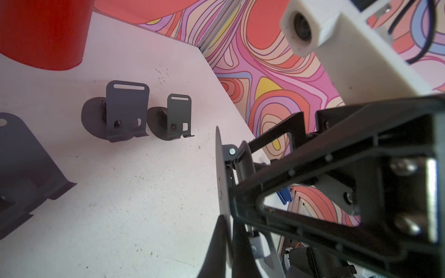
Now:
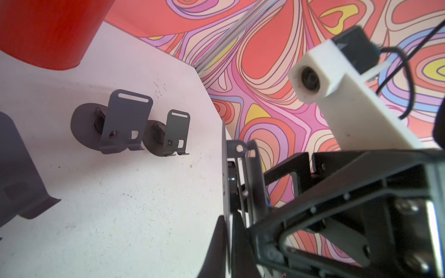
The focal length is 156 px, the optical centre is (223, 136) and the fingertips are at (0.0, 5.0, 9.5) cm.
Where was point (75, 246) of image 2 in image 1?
[99, 220]
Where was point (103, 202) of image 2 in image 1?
[118, 184]
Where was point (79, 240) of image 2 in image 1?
[101, 215]
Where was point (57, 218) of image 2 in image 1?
[80, 198]
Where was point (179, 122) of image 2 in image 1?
[180, 106]
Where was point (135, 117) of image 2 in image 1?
[135, 105]
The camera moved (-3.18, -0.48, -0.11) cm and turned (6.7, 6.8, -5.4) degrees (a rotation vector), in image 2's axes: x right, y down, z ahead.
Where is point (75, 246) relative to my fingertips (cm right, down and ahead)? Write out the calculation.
In image 1: (99, 220)
Lens distortion: small
Corrected for the turn = (99, 220) rotated by (-6.7, -6.8, 5.4) degrees = (44, 242)
Parallax in x = 44 - 75 = -31 px
Pixels from centre = 44 - 223 = -179 px
Depth = (focal length * move right - pixels from centre * move ahead) / parallax = (156 * (-3.18) - (-179) * (-0.11)) / (-31) = (-496.08 - 19.69) / (-31) = -515.77 / (-31) = 16.6 cm
Right of the camera ≈ -15.8 cm
Down from the camera ≈ 11.0 cm
Offset = (right, down, depth) - fingertips = (-15.8, 11.0, 16.6) - (0.0, 5.0, 9.5) = (-15.8, 6.0, 7.1) cm
Is that point where the fingertips would close? no
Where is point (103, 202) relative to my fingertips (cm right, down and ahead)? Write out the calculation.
In image 1: (118, 184)
Lens distortion: small
Corrected for the turn = (118, 184) rotated by (-6.7, -6.8, 5.4) degrees = (77, 198)
Parallax in x = 77 - 103 = -26 px
Pixels from centre = 77 - 223 = -146 px
Depth = (focal length * move right - pixels from centre * move ahead) / parallax = (156 * (-3.18) - (-146) * (-0.11)) / (-26) = (-496.08 - 16.06) / (-26) = -512.14 / (-26) = 19.7 cm
Right of the camera ≈ -15.2 cm
Down from the camera ≈ 7.9 cm
Offset = (right, down, depth) - fingertips = (-15.2, 7.9, 19.7) - (0.0, 5.0, 9.5) = (-15.2, 2.9, 10.2) cm
Is that point where the fingertips would close? no
